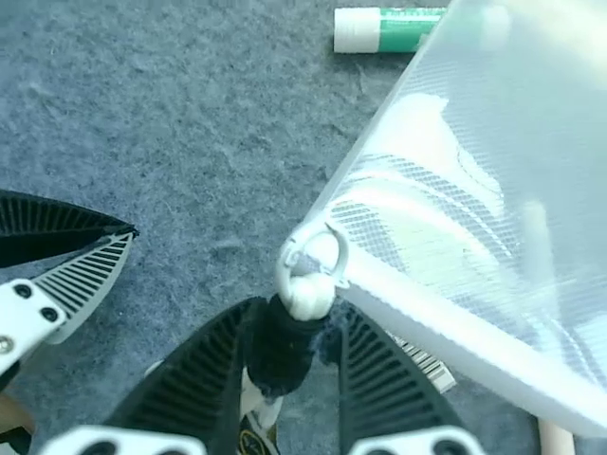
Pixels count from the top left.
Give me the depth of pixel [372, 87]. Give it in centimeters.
Depth: 21.3 centimeters.
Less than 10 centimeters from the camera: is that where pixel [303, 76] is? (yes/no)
No.
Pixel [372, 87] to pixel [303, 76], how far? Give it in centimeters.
They're about 3.5 centimeters apart.
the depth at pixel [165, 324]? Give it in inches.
That's 7.7 inches.
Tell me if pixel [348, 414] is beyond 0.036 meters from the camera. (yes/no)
Yes.
